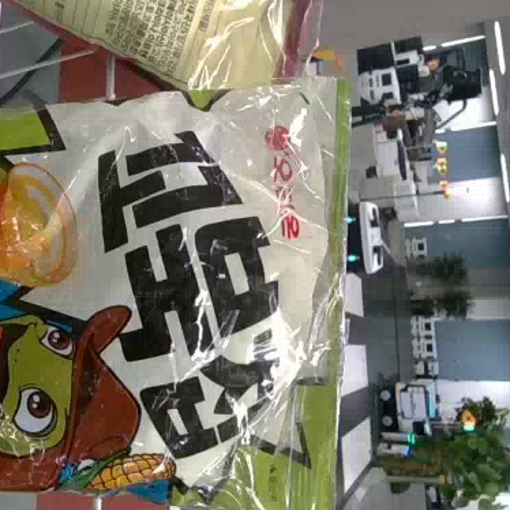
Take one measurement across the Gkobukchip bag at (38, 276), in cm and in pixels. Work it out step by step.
Real size ~ 12.6 cm
Edge pixels: (15, 490), (57, 105)
Apparent size = sqrt((57 - 15)**2 + (490 - 105)**2) = 387 px
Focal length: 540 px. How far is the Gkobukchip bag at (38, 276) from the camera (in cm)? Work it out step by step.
Depth = focal length * real size / apparent size = 540 * 12.6 / 387 = 17.6 cm
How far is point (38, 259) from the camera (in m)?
0.176
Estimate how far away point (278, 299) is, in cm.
18.2
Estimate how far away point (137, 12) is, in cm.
20.5
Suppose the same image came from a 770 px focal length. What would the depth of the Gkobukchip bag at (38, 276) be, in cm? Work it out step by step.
Depth = focal length * real size / apparent size = 770 * 12.6 / 387 = 25.1 cm
